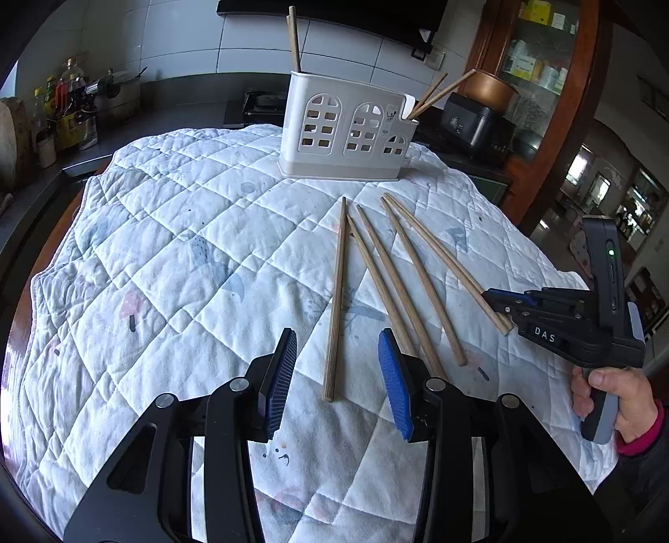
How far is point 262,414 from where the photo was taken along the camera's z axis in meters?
0.069

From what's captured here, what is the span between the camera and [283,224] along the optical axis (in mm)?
253

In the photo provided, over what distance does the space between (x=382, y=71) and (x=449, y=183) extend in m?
0.844

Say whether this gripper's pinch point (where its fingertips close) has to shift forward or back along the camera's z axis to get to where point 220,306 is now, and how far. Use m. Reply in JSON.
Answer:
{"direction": "forward", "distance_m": 0.042}

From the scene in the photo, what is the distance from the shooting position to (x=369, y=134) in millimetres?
317

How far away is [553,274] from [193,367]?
0.493 metres

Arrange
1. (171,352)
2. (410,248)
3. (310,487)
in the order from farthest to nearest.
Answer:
(410,248)
(171,352)
(310,487)

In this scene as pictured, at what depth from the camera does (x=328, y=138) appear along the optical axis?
305mm

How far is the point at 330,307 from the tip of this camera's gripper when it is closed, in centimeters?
6.5

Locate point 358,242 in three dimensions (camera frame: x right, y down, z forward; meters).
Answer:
(0.021, -0.027, 0.254)

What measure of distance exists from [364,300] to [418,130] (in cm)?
88.4

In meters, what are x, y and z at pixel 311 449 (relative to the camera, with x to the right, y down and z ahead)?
(-0.015, 0.100, 0.119)

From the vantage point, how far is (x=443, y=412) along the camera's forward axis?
0.063 m

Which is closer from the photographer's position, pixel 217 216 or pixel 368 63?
pixel 217 216

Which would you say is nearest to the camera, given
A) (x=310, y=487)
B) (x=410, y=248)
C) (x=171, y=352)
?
(x=310, y=487)

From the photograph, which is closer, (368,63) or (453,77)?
(368,63)

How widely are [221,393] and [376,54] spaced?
49.48 inches

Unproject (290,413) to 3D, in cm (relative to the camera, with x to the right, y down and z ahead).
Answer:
(-2.7, 8.4, 13.3)

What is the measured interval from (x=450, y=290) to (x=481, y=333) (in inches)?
2.16

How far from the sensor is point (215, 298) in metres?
0.177

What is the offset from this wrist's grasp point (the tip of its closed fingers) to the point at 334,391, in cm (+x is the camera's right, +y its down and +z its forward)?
(-0.2, 4.1, 1.7)

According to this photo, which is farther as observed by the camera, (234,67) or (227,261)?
(234,67)

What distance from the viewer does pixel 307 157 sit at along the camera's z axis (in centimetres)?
31.8

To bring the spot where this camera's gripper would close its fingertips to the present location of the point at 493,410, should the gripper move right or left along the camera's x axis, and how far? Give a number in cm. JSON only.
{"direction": "right", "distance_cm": 5.2}

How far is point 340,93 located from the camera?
0.853 ft

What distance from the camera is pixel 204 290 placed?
178 mm

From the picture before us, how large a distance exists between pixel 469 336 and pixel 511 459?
0.176 m
